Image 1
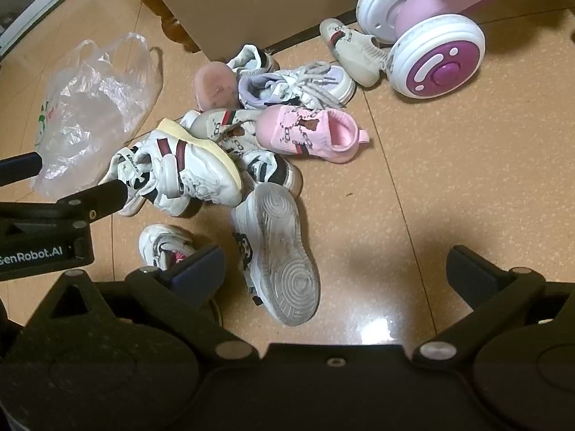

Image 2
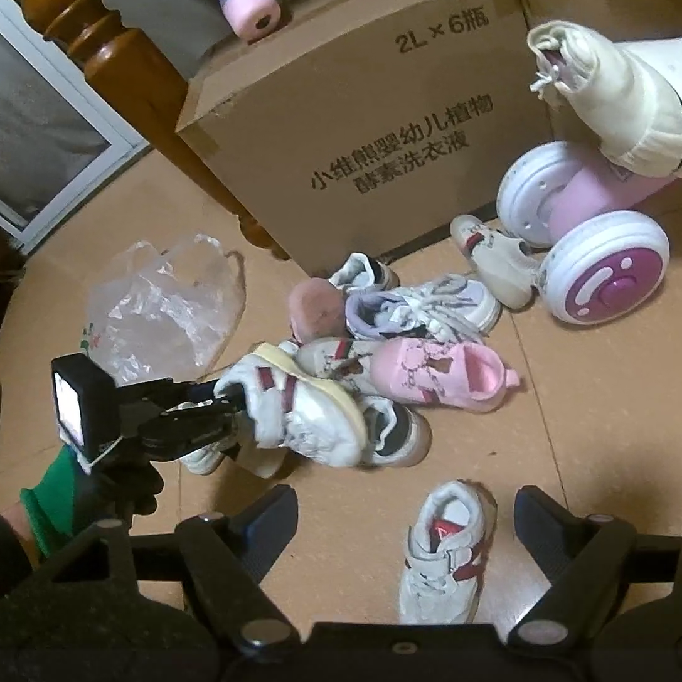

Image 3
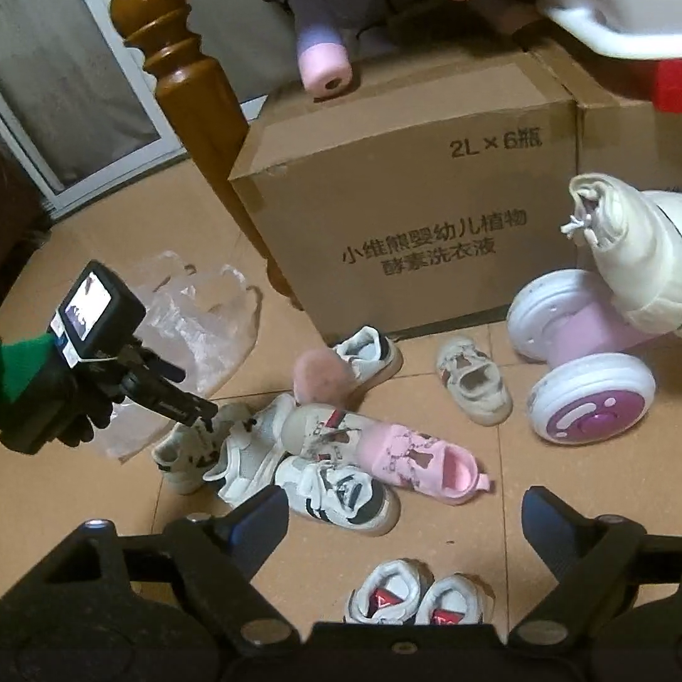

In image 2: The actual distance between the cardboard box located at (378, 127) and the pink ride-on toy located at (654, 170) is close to 0.273 m.
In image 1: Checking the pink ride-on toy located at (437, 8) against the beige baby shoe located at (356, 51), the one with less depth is the pink ride-on toy.
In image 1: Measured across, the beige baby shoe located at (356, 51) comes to 0.059 m.
